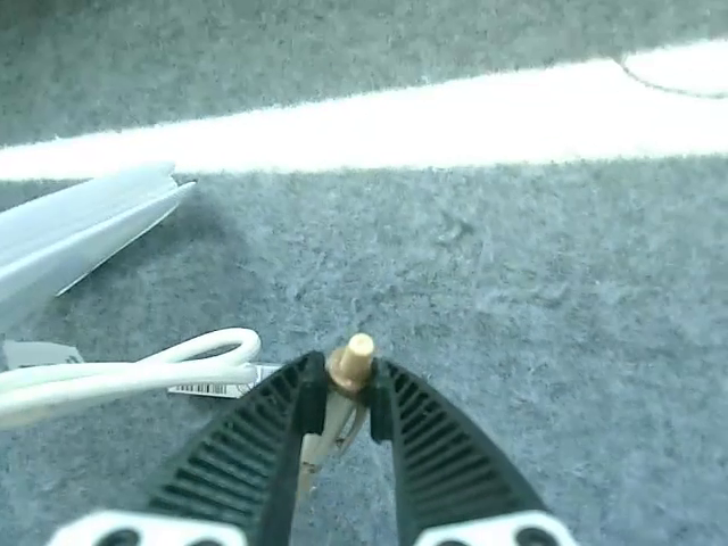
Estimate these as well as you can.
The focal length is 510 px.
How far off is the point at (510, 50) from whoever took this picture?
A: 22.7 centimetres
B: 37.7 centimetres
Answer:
A
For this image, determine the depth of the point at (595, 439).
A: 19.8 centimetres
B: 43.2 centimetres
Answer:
A
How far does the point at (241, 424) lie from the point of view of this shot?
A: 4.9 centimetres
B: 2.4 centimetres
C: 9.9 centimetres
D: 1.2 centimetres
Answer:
C
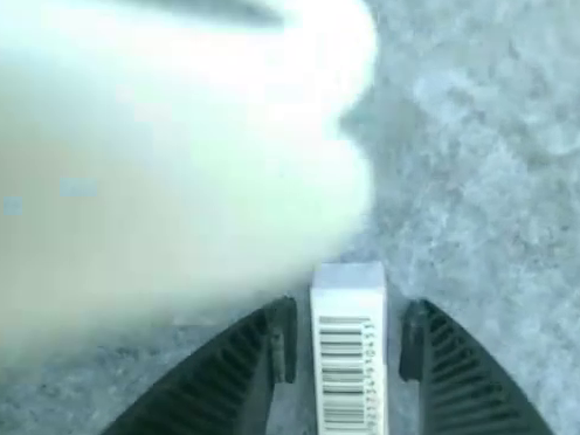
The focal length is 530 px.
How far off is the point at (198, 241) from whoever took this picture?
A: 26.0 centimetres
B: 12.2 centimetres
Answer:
B
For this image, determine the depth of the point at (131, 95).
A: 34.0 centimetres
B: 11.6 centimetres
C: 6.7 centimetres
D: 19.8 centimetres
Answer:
B
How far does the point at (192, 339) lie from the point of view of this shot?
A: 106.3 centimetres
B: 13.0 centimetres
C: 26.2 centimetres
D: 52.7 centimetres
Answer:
B
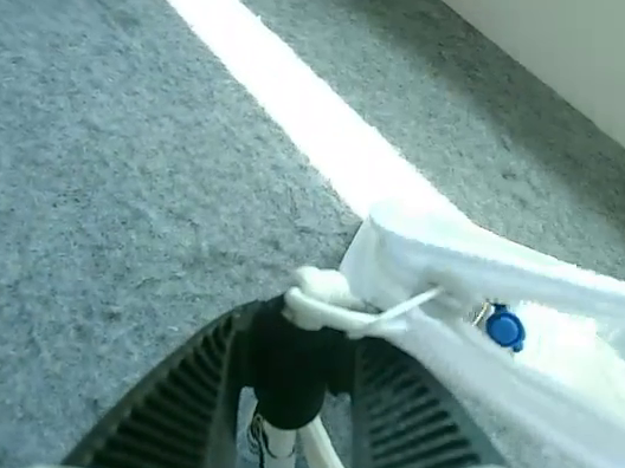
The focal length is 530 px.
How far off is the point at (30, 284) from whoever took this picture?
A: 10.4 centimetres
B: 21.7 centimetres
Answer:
B
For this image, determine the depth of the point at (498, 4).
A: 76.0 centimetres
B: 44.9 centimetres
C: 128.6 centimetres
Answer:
B
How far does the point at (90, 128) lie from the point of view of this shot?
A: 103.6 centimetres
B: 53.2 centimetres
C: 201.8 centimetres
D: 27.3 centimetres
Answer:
D
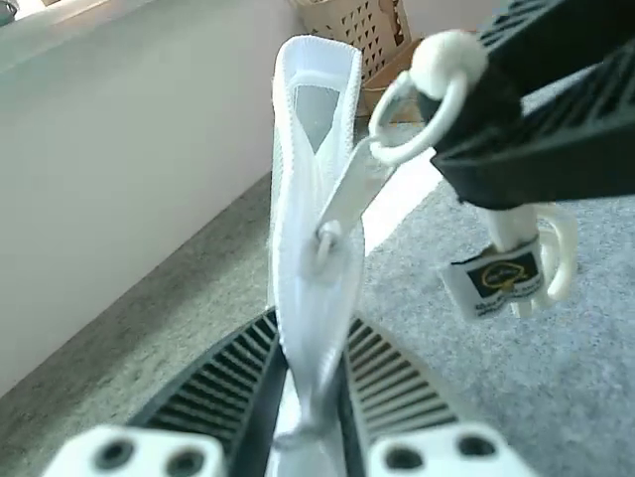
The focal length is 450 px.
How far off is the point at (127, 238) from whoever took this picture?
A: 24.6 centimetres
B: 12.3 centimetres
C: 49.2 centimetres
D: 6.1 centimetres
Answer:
C
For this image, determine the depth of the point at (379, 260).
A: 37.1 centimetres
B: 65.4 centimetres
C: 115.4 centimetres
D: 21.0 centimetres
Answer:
A
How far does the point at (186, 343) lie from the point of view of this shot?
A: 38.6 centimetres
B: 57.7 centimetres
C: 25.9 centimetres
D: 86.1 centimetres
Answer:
A
